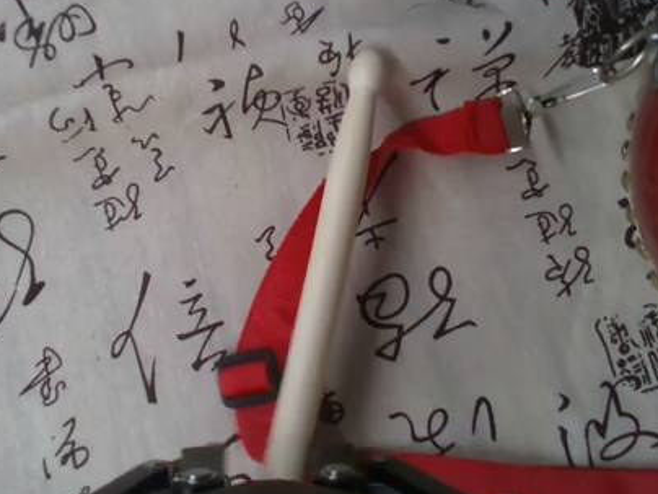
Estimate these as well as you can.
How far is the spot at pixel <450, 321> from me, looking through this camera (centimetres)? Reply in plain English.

Roughly 29.2 cm from the viewpoint.

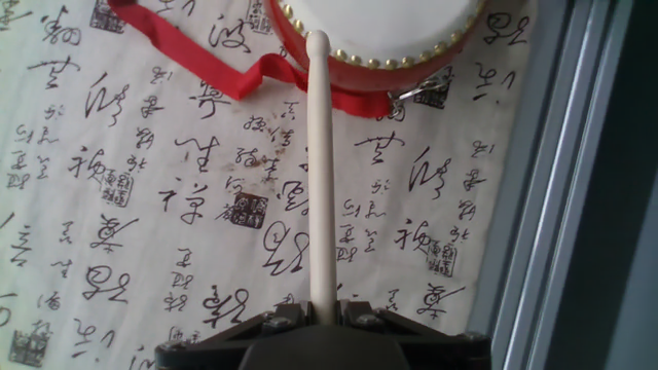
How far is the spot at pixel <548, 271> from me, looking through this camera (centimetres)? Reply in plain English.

Roughly 43.2 cm from the viewpoint.

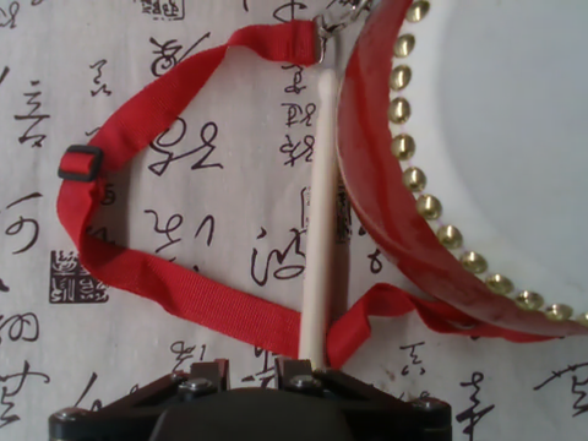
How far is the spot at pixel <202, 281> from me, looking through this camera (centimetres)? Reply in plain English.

Roughly 29.5 cm from the viewpoint.

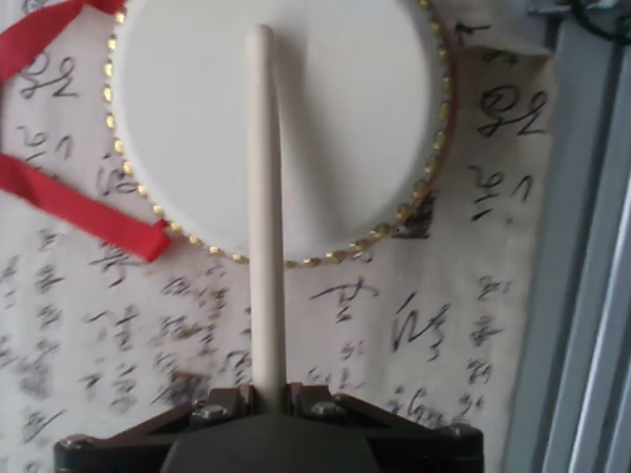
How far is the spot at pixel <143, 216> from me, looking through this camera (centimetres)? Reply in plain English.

Roughly 40.5 cm from the viewpoint.

